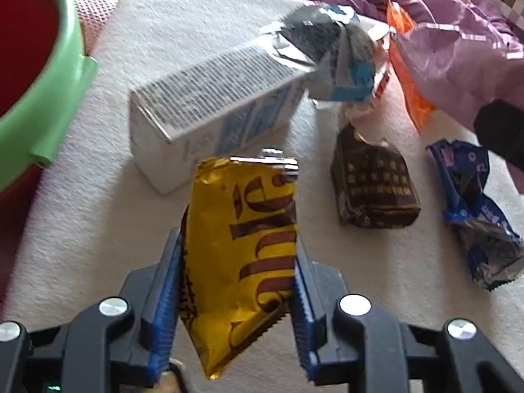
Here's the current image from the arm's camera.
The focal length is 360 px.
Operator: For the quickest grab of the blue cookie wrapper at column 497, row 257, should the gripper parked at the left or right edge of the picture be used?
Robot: right
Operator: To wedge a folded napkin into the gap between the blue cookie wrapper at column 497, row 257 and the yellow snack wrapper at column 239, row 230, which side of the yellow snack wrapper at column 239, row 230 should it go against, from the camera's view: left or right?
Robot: right
